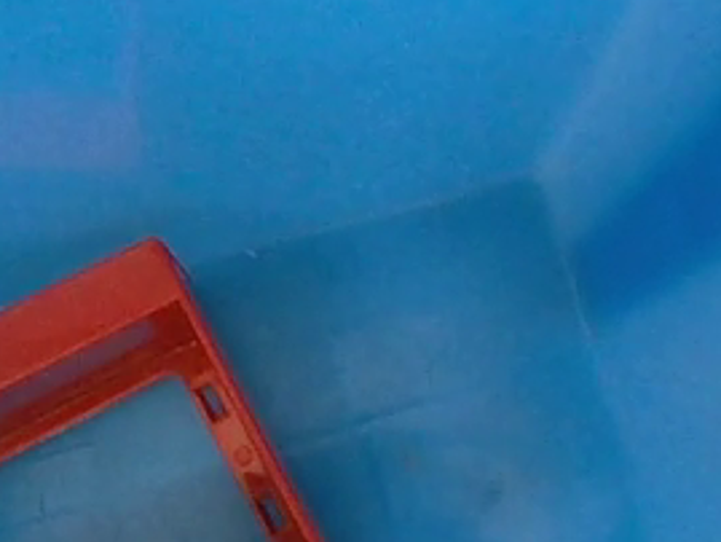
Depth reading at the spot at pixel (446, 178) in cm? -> 16.8 cm.
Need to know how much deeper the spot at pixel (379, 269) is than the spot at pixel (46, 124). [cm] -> 5.7 cm.
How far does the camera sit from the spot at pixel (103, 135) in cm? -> 12.5 cm.
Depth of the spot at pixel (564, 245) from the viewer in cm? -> 17.6 cm.
